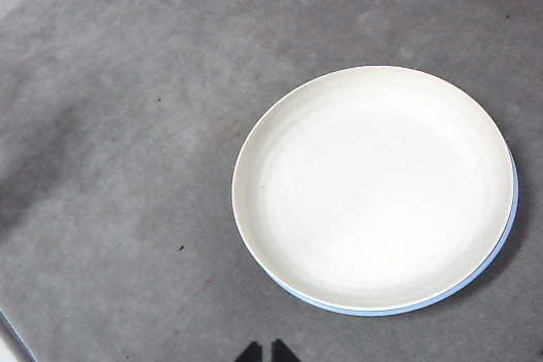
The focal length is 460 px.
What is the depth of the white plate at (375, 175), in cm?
33.4
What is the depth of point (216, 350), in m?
0.355
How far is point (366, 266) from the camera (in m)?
0.341
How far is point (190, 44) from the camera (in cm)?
51.0
